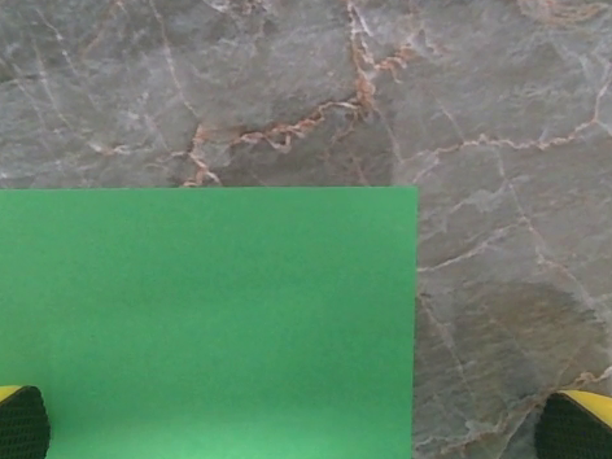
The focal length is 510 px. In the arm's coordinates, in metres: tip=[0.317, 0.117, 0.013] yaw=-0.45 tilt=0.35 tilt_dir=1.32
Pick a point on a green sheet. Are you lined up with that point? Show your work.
Green sheet: at (211, 340)
Where the gripper would land: (292, 409)
Gap right in the picture: about -0.015 m
Gap up in the picture: about 0.013 m
Picture right, in the arm's axes = (cos(yaw), sin(yaw)) = (cos(-0.45), sin(-0.45)) = (0.900, -0.435)
Picture up, in the arm's axes = (-sin(yaw), cos(yaw)) = (0.435, 0.900)
Move = gap right * picture right + gap up * picture up = -0.015 * (0.900, -0.435) + 0.013 * (0.435, 0.900) = (-0.008, 0.018) m
New position = tip + move = (0.317, 0.117) + (-0.008, 0.018) = (0.309, 0.135) m
Length of the move = sqrt((-0.008)^2 + 0.018^2) = 0.01970 m
Lined up (within 0.02 m)? 0.01970 < 0.02, so yes
